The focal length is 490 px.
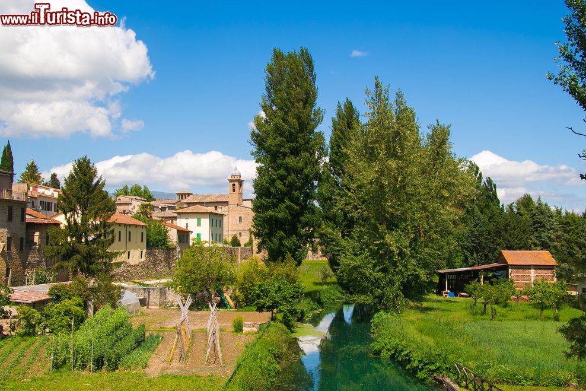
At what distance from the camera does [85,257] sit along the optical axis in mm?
31823

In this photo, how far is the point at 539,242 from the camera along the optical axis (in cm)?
6438

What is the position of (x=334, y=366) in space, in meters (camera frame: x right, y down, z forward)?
(1.91, 7.83, 22.34)

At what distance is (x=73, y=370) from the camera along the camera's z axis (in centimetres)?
1712

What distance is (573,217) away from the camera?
76476 mm

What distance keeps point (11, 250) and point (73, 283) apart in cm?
992

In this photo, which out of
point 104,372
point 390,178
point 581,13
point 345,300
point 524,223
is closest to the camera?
point 581,13

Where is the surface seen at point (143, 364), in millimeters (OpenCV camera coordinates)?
(-5499, 6208, 18011)

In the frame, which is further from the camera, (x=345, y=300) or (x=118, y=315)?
(x=345, y=300)

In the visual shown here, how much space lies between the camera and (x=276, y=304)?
2943 centimetres

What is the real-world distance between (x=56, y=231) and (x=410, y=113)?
81.1 feet

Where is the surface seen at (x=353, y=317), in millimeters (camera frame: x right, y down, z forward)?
(4679, 9443, 38001)

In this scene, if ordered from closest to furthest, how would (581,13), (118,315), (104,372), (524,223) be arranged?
1. (581,13)
2. (104,372)
3. (118,315)
4. (524,223)

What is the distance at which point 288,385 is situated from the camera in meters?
19.0

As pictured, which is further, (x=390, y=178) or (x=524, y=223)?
(x=524, y=223)

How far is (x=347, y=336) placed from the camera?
29248 mm

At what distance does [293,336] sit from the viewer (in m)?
28.1

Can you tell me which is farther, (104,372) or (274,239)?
(274,239)

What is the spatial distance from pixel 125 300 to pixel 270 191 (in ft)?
44.3

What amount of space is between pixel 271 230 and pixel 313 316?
7243mm

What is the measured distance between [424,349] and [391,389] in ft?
7.66

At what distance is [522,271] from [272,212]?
75.1ft

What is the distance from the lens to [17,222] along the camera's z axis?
3323cm
